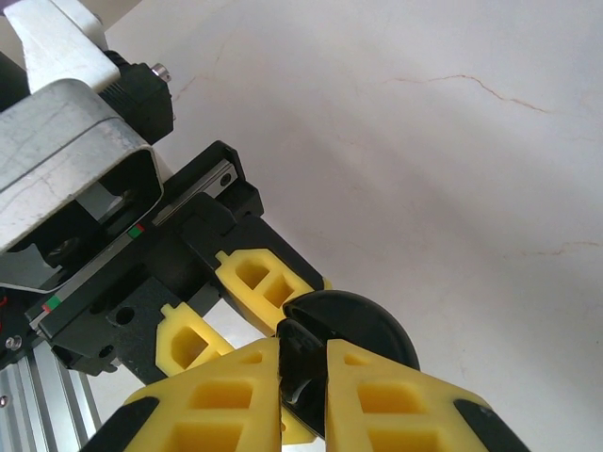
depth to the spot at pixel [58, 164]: 7cm
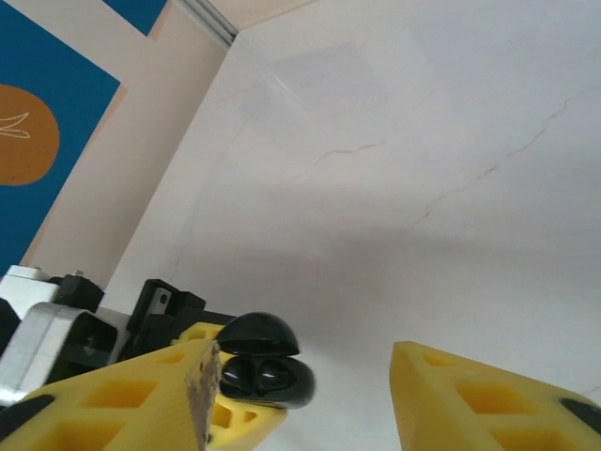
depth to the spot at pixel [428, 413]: 7cm
